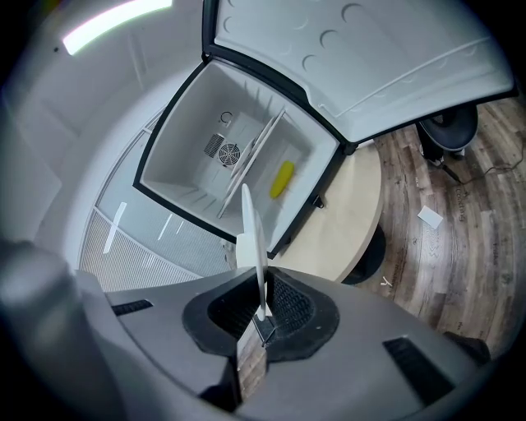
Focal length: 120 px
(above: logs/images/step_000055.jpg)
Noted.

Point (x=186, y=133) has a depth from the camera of 12.4 inches.
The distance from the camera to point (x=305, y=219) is 14.3 inches.
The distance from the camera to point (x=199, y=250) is 45.3 inches.
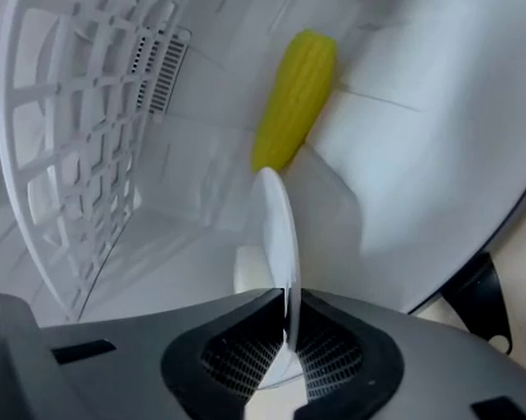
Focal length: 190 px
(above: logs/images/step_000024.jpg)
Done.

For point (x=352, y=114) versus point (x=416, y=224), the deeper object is point (x=352, y=114).
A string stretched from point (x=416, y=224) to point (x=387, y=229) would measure 0.5 inches.
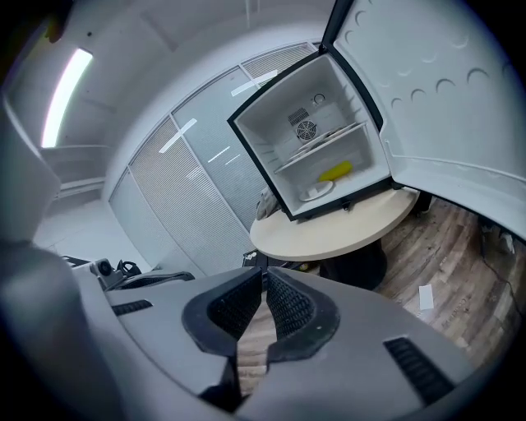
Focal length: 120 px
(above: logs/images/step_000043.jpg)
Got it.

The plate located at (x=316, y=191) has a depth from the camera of 18.7 inches.
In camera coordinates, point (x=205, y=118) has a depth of 49.7 inches.
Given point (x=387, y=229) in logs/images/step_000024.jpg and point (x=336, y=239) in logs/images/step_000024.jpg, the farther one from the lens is point (x=336, y=239) in logs/images/step_000024.jpg.
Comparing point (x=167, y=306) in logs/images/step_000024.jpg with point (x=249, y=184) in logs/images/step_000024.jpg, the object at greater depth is point (x=249, y=184) in logs/images/step_000024.jpg.
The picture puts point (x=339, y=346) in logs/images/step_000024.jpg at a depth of 2.6 inches.
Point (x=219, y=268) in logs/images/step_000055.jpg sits 47.0 inches from the camera.
